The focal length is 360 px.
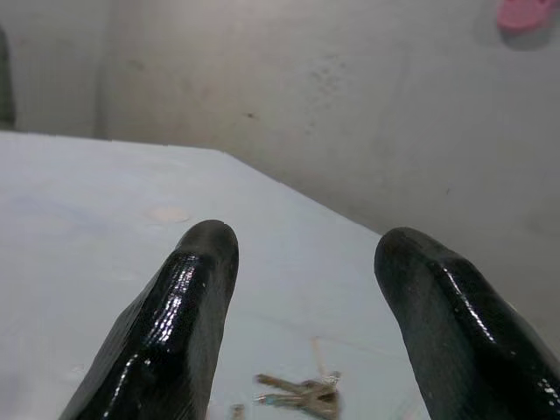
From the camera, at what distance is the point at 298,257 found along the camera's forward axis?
0.491 meters

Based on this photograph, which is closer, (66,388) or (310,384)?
(66,388)

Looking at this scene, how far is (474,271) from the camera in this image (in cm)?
7.3

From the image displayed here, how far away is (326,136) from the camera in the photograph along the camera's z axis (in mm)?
884

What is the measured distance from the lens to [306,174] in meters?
0.921

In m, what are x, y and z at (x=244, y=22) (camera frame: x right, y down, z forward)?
(-0.114, -0.530, 1.011)

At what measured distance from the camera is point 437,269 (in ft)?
0.243

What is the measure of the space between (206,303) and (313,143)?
0.860m

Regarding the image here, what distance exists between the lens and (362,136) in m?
0.842

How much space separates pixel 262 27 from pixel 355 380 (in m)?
0.936

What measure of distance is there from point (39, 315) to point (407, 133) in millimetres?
755

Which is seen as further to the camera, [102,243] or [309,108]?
[309,108]

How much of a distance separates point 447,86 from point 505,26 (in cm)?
14.4

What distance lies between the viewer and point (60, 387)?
22.0cm

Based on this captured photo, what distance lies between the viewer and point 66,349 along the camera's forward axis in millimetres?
247

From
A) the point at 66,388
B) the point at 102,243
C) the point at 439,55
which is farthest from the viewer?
the point at 439,55

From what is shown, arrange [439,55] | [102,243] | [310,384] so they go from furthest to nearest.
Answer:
[439,55], [102,243], [310,384]

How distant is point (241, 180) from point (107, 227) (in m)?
0.401

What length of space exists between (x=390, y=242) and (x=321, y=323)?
0.929 ft

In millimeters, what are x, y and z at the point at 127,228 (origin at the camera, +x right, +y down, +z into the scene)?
(-191, 25, 432)

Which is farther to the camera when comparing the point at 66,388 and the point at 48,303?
the point at 48,303

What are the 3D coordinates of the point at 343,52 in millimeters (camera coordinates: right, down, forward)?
(141, -372, 850)

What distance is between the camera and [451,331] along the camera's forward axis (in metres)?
0.066
